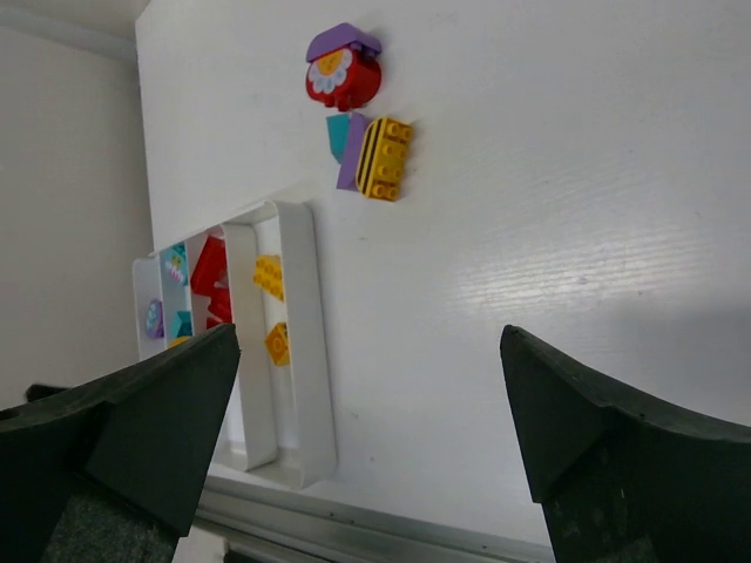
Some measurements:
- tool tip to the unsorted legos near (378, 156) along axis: 8.6 inches
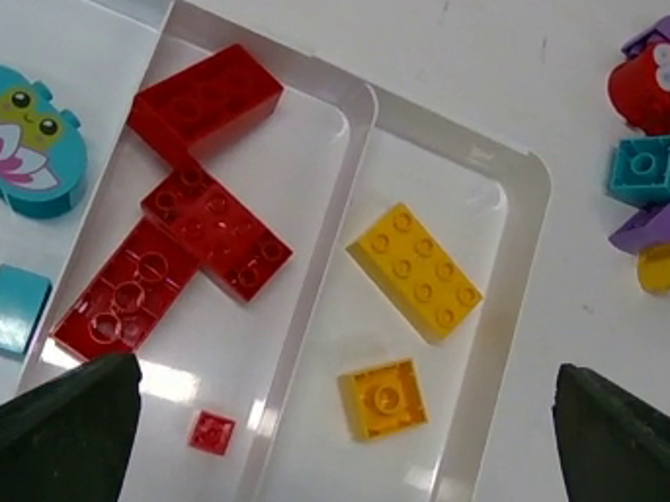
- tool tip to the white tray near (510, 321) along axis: 5.7 inches
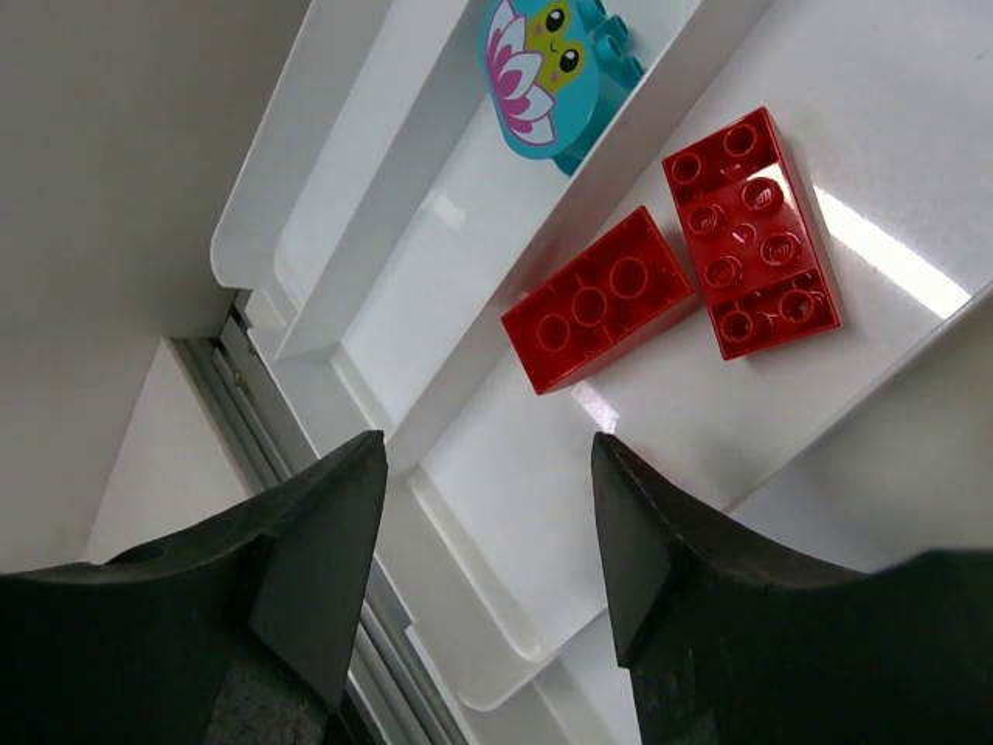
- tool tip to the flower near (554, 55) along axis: 4.5 inches
